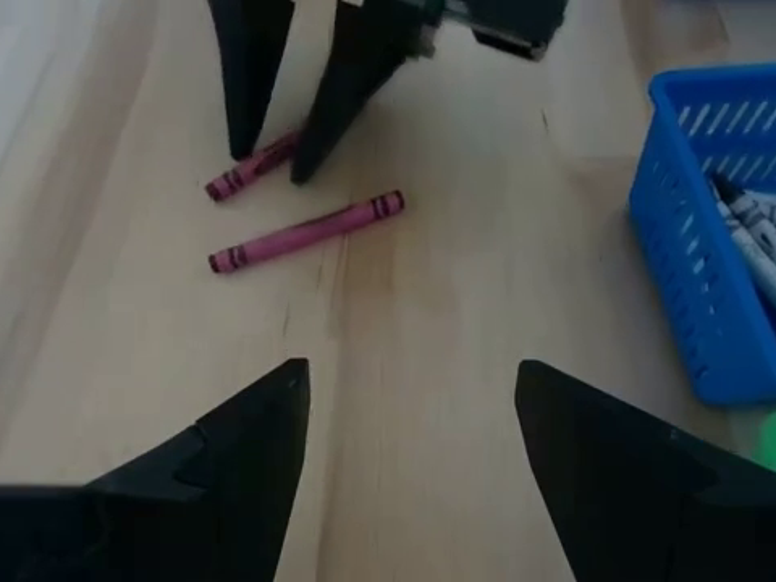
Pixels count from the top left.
If you want to line up with the blue basket at pixel (678, 210), is it a left or a right move? -> right
What's the remaining forward stroke to the blue basket at pixel (678, 210) in centimetres? -> 7.4 cm
Up-down offset from the TCP line to the blue basket at pixel (678, 210), per the wrist camera in centimetres? -> up 2.3 cm
